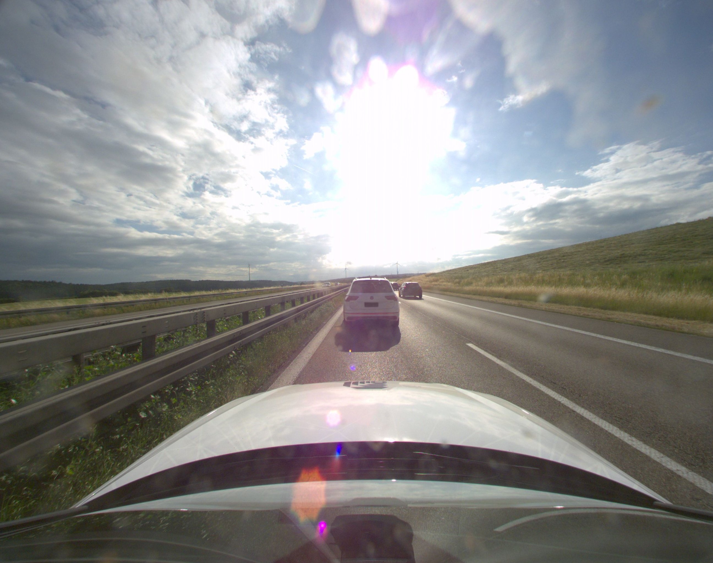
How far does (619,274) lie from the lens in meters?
28.1

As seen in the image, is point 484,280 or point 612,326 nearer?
point 612,326

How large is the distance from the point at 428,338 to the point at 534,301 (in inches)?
630

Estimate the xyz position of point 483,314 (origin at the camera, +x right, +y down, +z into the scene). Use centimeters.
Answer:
(534, 151, 1164)

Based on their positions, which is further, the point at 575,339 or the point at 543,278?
the point at 543,278

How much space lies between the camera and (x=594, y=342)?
6.29m

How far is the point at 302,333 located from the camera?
7605mm

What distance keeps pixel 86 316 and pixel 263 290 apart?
27566 millimetres

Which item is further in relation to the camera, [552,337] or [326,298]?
[326,298]

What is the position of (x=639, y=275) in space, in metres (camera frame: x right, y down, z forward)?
(26.39, -0.46, 25.29)

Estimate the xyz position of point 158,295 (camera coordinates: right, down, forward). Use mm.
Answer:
(-16488, 1263, 21606)

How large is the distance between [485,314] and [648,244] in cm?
6349

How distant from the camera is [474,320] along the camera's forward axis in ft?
31.8

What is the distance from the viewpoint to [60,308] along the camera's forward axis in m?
14.1

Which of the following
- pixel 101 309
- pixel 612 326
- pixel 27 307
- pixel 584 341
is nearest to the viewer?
pixel 584 341

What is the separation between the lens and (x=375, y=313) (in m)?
7.91

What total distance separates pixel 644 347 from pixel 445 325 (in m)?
4.62

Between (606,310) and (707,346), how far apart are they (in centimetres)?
845

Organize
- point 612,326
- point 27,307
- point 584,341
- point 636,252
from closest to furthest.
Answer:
point 584,341 → point 612,326 → point 27,307 → point 636,252

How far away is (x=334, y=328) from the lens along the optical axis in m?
8.71

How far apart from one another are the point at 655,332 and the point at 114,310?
85.2 feet

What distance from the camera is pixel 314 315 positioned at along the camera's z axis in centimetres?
1033

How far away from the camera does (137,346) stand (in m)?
3.40
